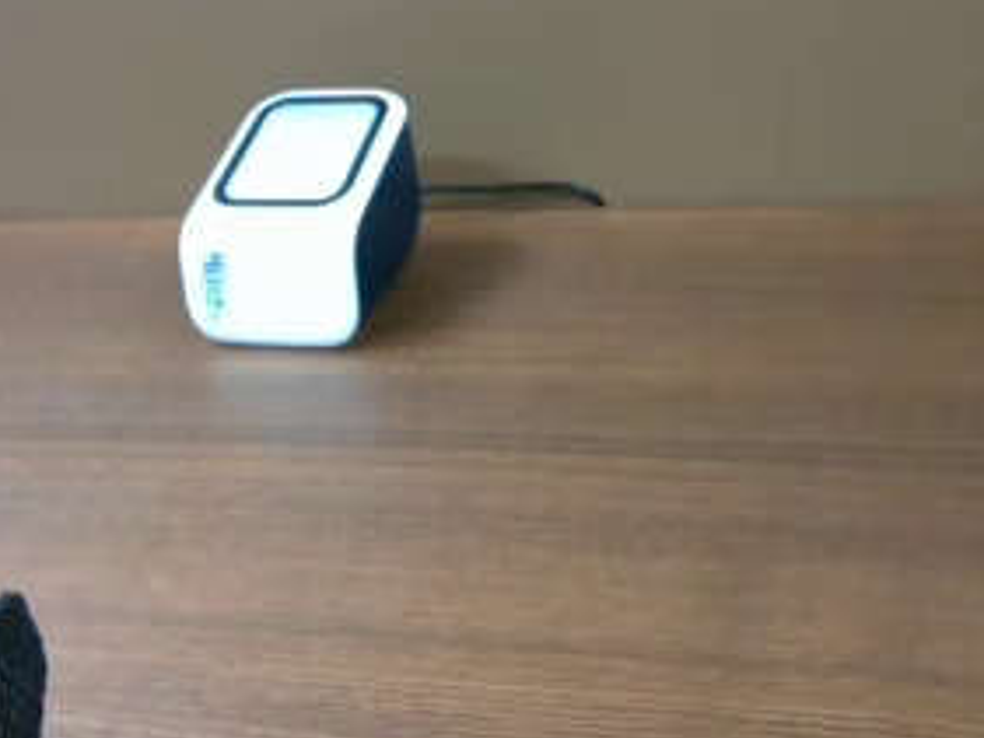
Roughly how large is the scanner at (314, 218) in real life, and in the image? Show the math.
Physical span ≈ 11.0 cm
Edge pixels: (187, 218), (418, 218)
Span in pixels = 418 − 187 = 231 px
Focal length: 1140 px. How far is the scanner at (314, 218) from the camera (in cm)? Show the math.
Depth = focal length × physical span ÷ span in pixels = 1140 × 11.0 ÷ 231 = 54.3 cm
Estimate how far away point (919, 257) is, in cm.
55.4
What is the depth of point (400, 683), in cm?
33.8
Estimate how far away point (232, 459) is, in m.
0.45
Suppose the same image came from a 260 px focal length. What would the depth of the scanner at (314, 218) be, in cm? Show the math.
Depth = focal length × physical span ÷ span in pixels = 260 × 11.0 ÷ 231 = 12.4 cm
